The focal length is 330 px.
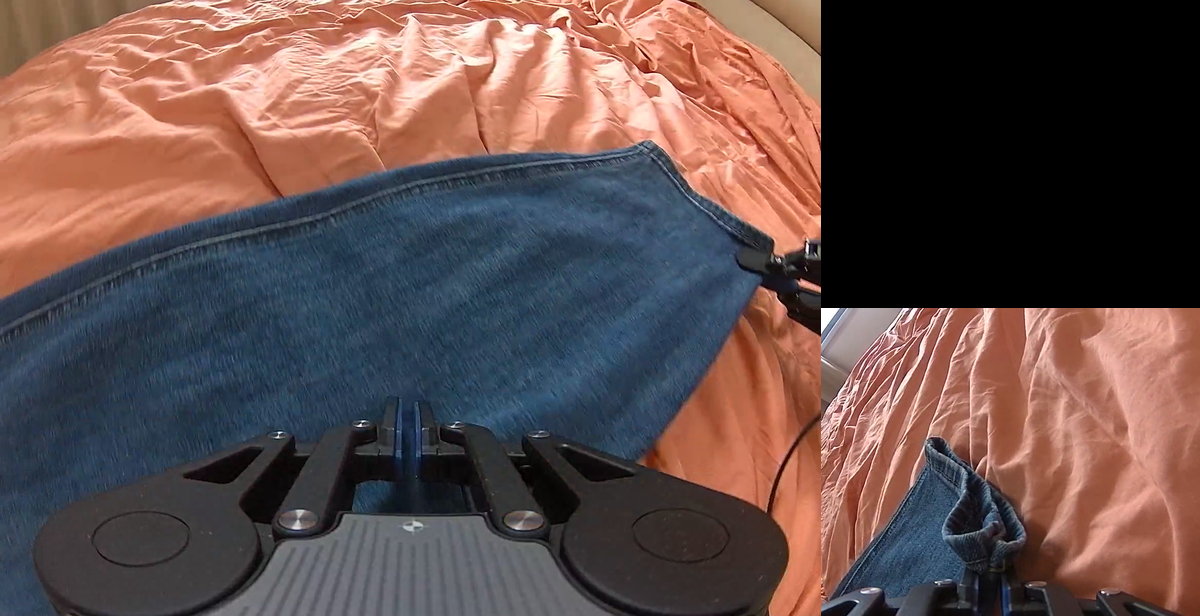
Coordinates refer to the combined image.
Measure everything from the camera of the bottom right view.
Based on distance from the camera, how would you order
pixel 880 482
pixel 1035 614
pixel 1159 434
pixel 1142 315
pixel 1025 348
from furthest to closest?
pixel 880 482 → pixel 1025 348 → pixel 1142 315 → pixel 1159 434 → pixel 1035 614

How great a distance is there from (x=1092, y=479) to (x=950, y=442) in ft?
0.540

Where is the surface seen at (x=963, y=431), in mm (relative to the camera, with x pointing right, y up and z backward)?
(-41, 27, -296)

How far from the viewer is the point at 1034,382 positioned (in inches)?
9.63

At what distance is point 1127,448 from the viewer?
6.52 inches

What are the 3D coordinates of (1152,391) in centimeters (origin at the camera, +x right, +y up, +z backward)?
(7.5, 3.8, -16.2)

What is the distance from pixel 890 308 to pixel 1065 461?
155.0 cm

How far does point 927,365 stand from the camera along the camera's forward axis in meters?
0.459

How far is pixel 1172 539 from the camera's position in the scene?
0.413 feet

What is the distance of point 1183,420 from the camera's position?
0.142 m

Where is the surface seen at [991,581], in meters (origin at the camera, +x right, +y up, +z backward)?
(-0.007, -0.048, -0.130)

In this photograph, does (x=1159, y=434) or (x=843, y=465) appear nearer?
(x=1159, y=434)

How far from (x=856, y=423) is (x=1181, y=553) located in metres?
0.598

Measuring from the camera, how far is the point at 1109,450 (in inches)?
6.85

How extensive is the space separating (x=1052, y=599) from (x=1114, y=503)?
0.281 ft

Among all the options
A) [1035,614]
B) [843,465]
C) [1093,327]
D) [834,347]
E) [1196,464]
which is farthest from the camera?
[834,347]

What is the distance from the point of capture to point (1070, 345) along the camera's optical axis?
0.231 meters

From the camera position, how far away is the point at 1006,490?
214 mm

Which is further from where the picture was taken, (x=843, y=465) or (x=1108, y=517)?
(x=843, y=465)

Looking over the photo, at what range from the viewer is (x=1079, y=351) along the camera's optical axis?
0.224m

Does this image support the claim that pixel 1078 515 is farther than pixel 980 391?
No

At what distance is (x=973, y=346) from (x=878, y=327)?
1304 millimetres

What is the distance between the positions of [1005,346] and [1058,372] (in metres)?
0.096
